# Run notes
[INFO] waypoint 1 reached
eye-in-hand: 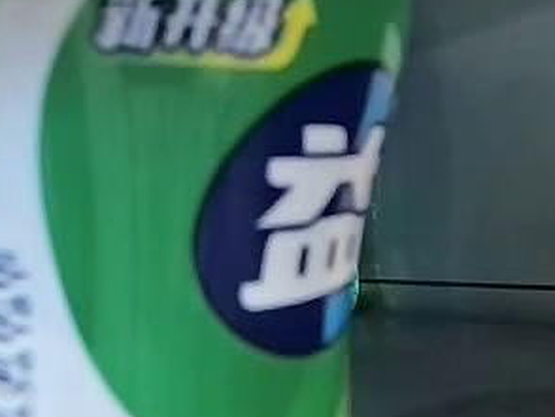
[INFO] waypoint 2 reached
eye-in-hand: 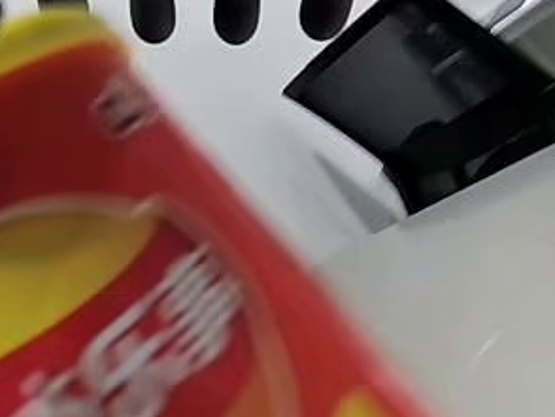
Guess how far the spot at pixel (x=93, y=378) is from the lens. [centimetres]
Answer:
Approximately 12.8 centimetres.
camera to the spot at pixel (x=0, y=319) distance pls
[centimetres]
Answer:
About 12.6 centimetres from the camera.
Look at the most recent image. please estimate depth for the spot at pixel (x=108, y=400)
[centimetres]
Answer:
About 12.8 centimetres from the camera.
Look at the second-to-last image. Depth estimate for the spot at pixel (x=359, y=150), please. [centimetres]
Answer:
Its depth is about 6.3 centimetres.
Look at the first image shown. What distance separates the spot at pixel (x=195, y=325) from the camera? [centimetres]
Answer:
5.7 centimetres, roughly.
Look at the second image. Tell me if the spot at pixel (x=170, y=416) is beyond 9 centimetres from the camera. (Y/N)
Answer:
Y
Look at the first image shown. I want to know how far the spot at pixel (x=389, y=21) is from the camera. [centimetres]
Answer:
Its depth is about 6.2 centimetres.
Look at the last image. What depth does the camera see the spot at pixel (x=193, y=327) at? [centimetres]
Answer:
13.3 centimetres, roughly.
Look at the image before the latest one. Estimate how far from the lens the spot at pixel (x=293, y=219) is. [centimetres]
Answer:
It's 5.9 centimetres away.
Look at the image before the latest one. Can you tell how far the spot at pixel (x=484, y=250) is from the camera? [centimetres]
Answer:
It's about 35.5 centimetres away.
